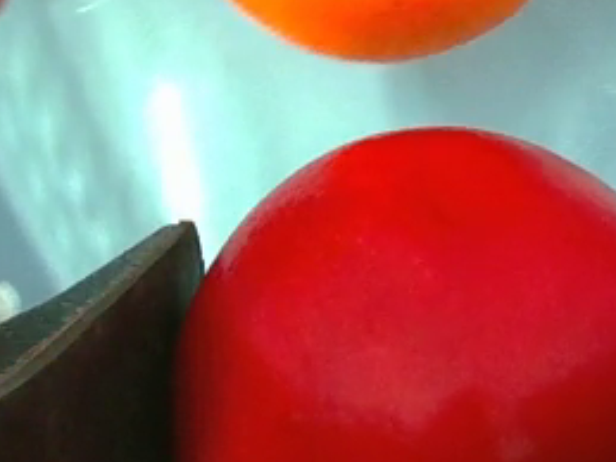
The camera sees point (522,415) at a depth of 9.6 cm.
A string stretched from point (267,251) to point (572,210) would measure 3.7 cm.
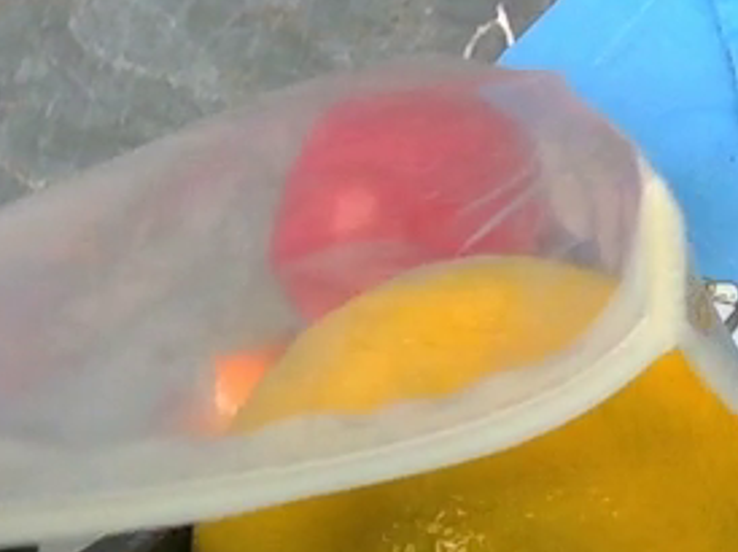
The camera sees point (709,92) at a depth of 31.0 cm.
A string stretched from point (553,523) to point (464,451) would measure 1.2 cm.
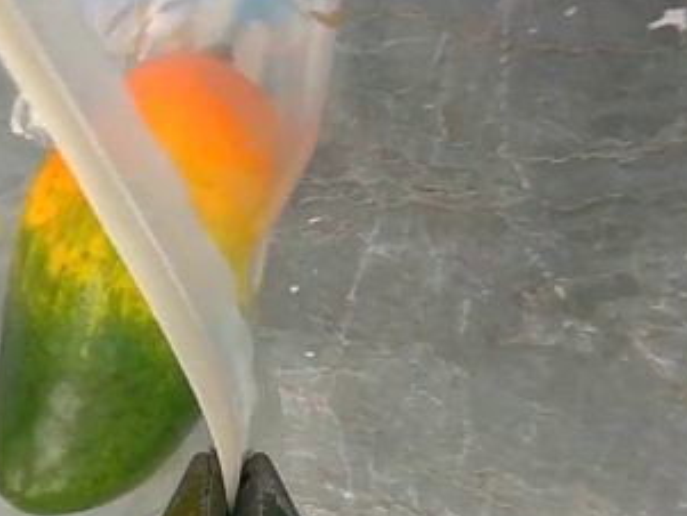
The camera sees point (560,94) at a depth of 31.3 cm.
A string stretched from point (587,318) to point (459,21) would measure 11.0 cm.
